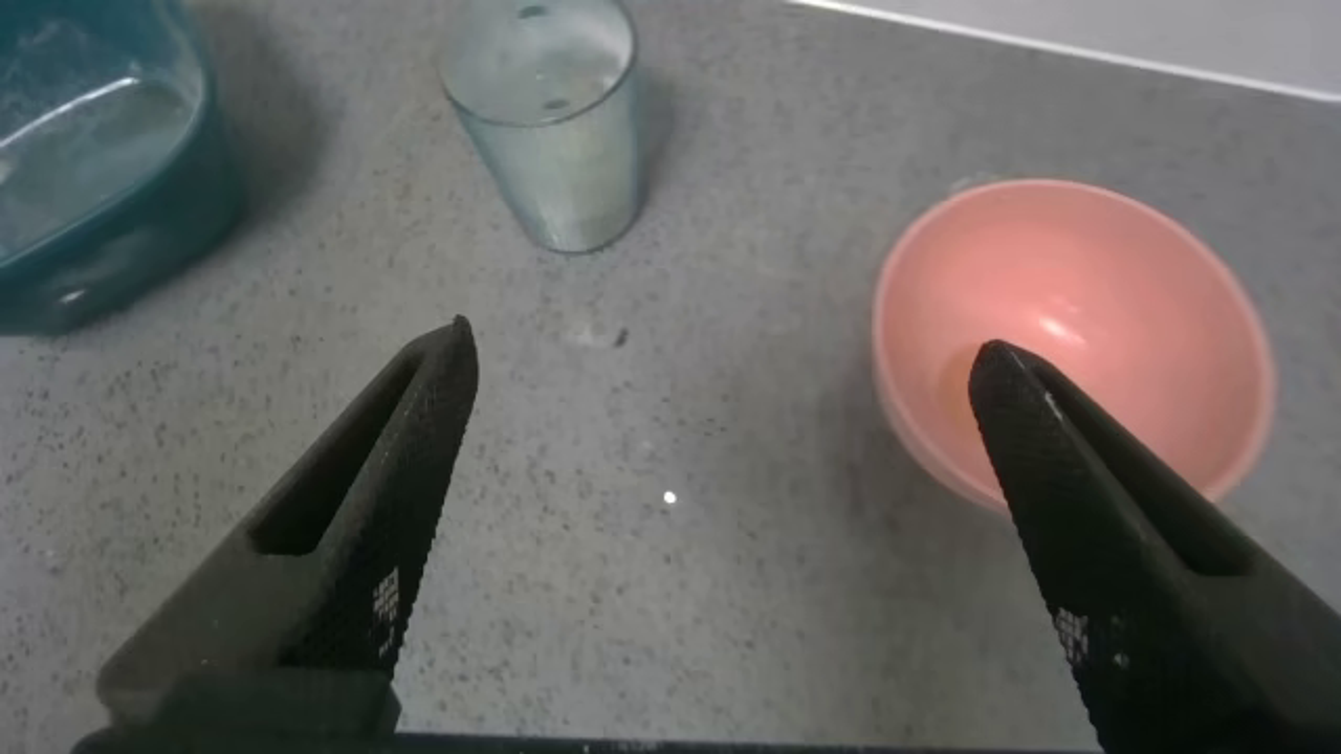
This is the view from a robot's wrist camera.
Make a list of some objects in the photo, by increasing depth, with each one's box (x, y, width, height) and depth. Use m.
- pink bowl: [874, 180, 400, 331]; 0.306 m
- clear glass cup: [438, 0, 203, 253]; 0.307 m
- teal container: [0, 0, 243, 335]; 0.397 m

